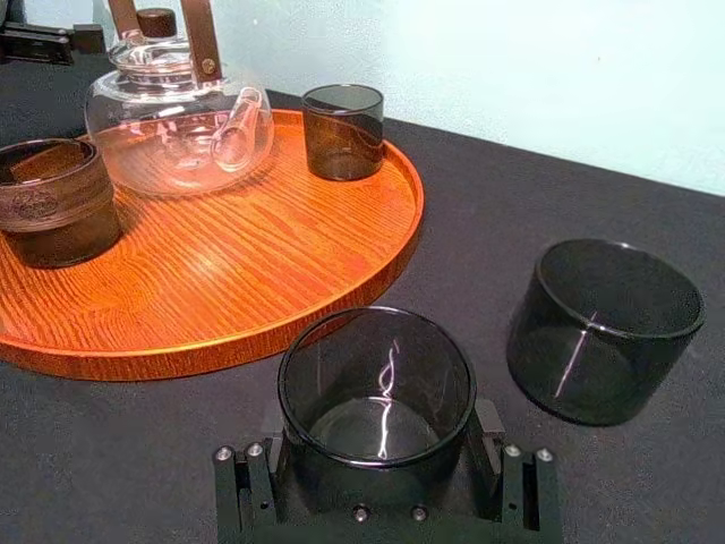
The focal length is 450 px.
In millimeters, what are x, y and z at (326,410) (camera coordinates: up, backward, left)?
(-55, -187, 16)

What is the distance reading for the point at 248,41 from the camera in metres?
0.567

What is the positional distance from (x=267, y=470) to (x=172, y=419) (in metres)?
0.077

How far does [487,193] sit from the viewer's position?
36.2 cm

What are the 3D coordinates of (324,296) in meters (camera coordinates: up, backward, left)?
(-0.010, -0.258, 0.023)

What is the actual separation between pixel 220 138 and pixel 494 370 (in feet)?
0.792

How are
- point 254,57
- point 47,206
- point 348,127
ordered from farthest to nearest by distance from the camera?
point 254,57
point 348,127
point 47,206

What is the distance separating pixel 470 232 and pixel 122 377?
0.761ft

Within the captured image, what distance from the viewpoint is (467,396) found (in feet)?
0.543

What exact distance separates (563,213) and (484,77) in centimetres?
17.4

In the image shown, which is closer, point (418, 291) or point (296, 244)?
point (418, 291)

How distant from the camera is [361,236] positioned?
30.7 cm

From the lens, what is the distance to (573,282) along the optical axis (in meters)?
0.224

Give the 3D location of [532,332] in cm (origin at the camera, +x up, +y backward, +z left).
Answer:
(-2.4, -19.7, -7.4)

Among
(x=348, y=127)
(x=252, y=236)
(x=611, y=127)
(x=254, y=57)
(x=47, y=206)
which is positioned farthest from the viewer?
(x=254, y=57)

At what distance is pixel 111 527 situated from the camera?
16.5 cm

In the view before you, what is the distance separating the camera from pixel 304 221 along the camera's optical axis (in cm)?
32.2

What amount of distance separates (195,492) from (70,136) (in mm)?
434

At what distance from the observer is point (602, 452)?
18.8 centimetres

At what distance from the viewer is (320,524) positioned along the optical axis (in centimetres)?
12.0

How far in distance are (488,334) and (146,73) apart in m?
0.285

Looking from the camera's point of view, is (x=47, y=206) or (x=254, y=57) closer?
(x=47, y=206)

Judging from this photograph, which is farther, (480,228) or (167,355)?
(480,228)
